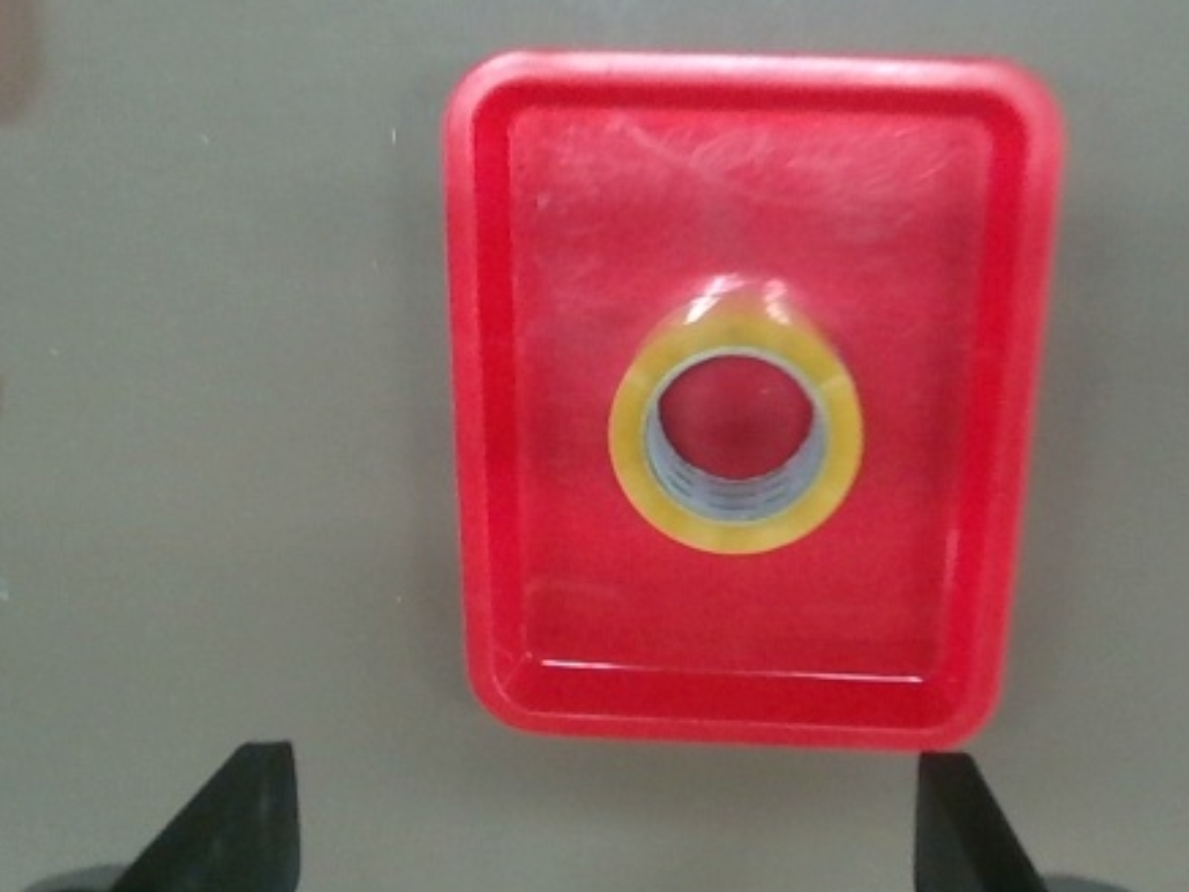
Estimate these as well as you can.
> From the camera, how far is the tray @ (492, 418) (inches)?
Roughly 19.7 inches from the viewpoint.
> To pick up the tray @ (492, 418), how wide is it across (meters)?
0.266 meters, roughly.
